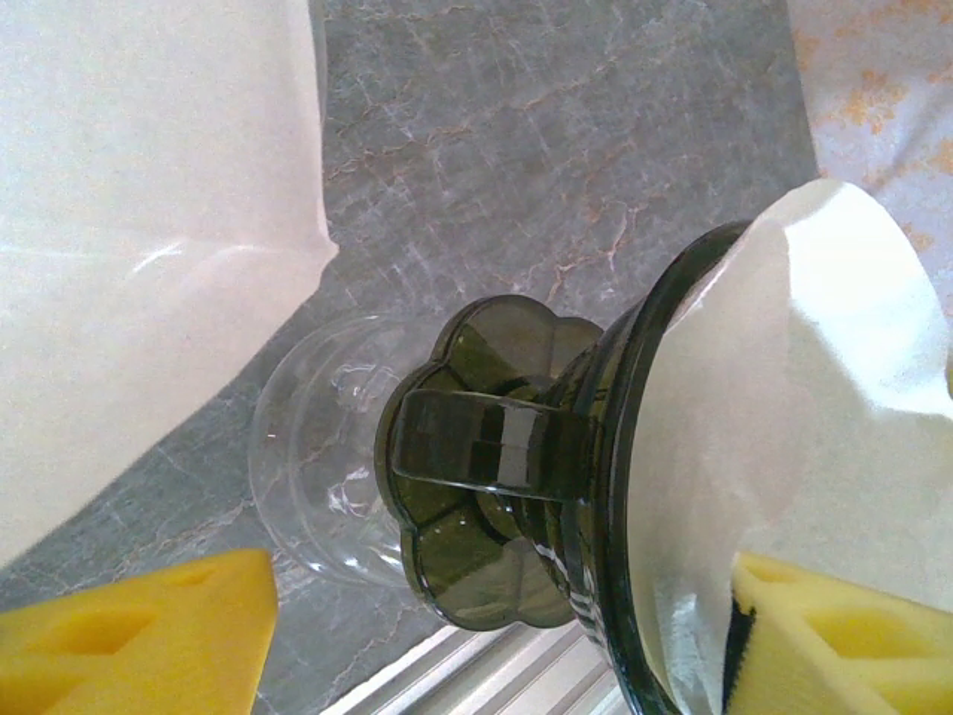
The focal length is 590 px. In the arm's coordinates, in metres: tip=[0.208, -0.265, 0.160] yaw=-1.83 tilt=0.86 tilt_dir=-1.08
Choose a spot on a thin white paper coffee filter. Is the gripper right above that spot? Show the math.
Thin white paper coffee filter: at (795, 428)
Going straight down, the gripper lands at: (210, 489)
Gap right in the picture ≈ 0.036 m
Gap up in the picture ≈ 0.023 m
Picture right, in the arm's axes = (cos(yaw), sin(yaw)) = (cos(-1.83), sin(-1.83)) = (-0.256, -0.967)
Picture up, in the arm's axes = (-sin(yaw), cos(yaw)) = (0.967, -0.256)
Move = gap right × picture right + gap up × picture up = 0.036 × (-0.256, -0.967) + 0.023 × (0.967, -0.256) = (0.013, -0.041) m
New position = tip + move = (0.208, -0.265) + (0.013, -0.041) = (0.221, -0.306) m
Distance to move = √(0.013² + (-0.041)²) = 0.043 m
Lined up (within 0.02 m)? 0.043 ≥ 0.02, so no
